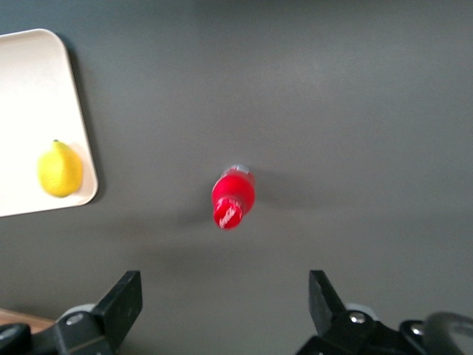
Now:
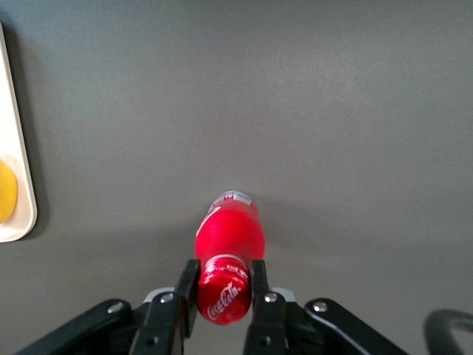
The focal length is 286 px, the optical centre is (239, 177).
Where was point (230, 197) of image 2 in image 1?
[234, 168]
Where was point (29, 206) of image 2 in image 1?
[93, 180]
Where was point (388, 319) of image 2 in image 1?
[348, 252]
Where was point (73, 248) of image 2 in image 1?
[124, 208]
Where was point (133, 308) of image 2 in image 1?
[169, 249]
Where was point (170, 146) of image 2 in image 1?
[191, 134]
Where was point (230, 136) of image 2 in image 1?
[234, 125]
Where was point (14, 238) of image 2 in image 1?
[82, 203]
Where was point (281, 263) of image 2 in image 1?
[272, 215]
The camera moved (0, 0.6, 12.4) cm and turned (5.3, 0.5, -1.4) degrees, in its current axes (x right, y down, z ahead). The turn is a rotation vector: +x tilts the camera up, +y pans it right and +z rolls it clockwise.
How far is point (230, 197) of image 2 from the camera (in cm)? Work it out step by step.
Match in image 1: (234, 168)
Lens distortion: small
Corrected for the turn = (234, 168) rotated by (-5.3, -0.5, 1.4) degrees = (231, 194)
Disparity in y = 194 - 197 = -3 px, too small to triangulate
Depth by eye ≈ 27.0 cm
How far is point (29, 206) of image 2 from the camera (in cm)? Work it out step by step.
Match in image 1: (93, 180)
Lens distortion: small
Corrected for the turn = (93, 180) rotated by (-5.3, -0.5, 1.4) degrees = (89, 203)
Disparity in x = 89 - 29 = 60 px
Pixels from centre = 89 - 239 = -150 px
Depth = (focal length × move right - pixels from centre × move ahead) / disparity = (286 × 0 - (-150) × 12.4) / 60 = (0 - (-1860)) / 60 = 1860 / 60 = 31.0 cm
